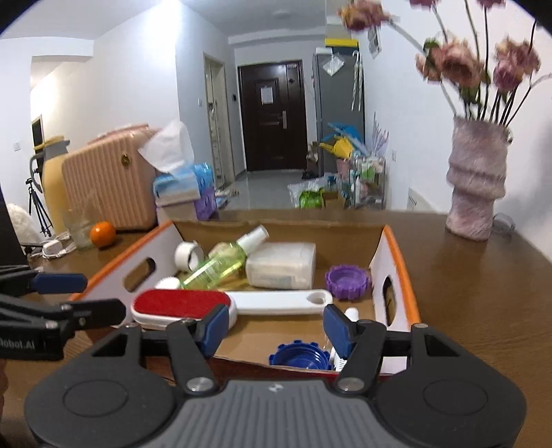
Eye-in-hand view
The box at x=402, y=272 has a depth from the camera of 8.6 inches.
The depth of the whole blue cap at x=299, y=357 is 8.2 inches.
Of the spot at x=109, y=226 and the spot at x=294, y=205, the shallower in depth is the spot at x=109, y=226.
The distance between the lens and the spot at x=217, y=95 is 135.7 inches.
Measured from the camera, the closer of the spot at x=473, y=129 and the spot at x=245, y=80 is the spot at x=473, y=129.
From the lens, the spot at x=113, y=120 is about 93.1 inches away.
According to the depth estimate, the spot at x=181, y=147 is 19.4 inches from the camera.
